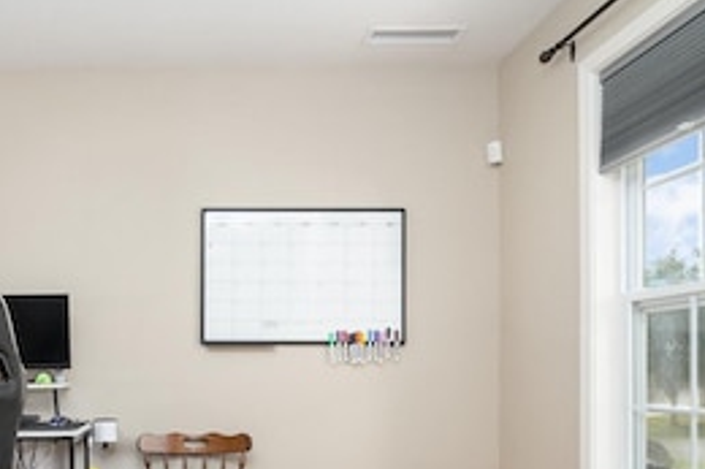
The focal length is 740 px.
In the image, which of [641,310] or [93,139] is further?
[93,139]

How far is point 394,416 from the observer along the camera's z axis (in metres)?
3.61

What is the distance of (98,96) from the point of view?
11.6 feet

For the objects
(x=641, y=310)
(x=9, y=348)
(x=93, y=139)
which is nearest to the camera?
(x=9, y=348)

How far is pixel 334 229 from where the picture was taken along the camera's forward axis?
3.68 metres

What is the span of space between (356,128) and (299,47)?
50 cm

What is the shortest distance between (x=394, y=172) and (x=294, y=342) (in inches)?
37.3

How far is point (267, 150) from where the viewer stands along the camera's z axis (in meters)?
3.68

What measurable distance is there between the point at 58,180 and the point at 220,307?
1.00 metres

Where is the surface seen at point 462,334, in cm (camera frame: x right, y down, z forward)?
(49, 50, 376)

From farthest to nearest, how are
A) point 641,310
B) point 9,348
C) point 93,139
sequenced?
point 93,139 > point 641,310 > point 9,348

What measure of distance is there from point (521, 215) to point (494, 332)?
0.57 m

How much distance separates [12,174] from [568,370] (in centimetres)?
258

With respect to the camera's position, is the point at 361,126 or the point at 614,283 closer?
the point at 614,283

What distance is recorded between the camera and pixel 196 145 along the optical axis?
142 inches

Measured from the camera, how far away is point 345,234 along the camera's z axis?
12.1ft

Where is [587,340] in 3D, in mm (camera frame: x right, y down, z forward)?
(815, 411, 2989)

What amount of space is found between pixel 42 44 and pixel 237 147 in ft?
3.31

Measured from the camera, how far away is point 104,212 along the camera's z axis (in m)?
3.46

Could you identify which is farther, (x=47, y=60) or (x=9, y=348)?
(x=47, y=60)

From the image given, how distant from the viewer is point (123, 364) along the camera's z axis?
3362mm

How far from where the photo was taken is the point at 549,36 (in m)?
3.48

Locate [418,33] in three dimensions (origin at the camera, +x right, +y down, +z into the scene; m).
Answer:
(0.23, -0.83, 3.52)
